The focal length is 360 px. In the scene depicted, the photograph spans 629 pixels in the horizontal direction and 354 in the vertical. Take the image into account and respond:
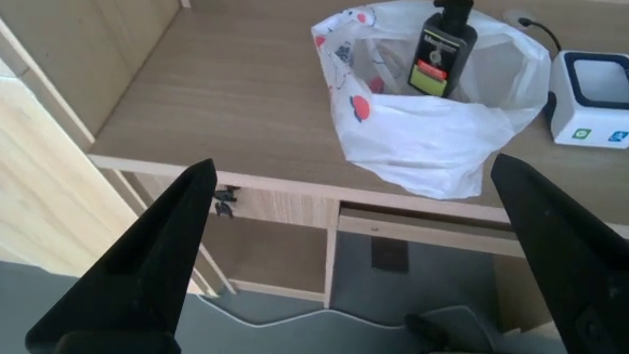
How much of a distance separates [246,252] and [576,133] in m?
0.77

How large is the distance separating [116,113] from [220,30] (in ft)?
0.69

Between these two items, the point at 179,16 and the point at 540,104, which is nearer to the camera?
the point at 540,104

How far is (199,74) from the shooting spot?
519mm

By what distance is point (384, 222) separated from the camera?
1.617 ft

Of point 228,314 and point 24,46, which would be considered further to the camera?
point 228,314

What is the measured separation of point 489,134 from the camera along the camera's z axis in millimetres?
373

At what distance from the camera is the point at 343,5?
24.54 inches

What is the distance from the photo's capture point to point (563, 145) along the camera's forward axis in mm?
451

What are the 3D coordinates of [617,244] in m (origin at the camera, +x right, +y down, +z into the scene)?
(0.071, 0.016, 0.083)

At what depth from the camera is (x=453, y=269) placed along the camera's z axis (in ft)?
3.48

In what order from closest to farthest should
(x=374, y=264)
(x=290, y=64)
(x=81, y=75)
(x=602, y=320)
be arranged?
(x=602, y=320)
(x=81, y=75)
(x=290, y=64)
(x=374, y=264)

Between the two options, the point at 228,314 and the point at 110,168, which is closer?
the point at 110,168

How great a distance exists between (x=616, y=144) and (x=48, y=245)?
3.372ft

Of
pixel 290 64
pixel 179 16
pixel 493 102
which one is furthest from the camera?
pixel 179 16

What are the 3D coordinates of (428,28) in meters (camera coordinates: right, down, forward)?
(0.134, -0.175, 0.431)

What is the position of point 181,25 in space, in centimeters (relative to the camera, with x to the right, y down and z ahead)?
(-21.3, -24.1, 58.3)

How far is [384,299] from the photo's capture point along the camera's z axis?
1011 millimetres

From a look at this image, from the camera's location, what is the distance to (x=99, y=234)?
0.68 m

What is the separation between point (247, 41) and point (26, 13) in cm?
27.8

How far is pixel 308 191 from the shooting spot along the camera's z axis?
421 mm

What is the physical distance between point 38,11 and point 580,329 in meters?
0.47

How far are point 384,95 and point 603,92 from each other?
0.941 ft
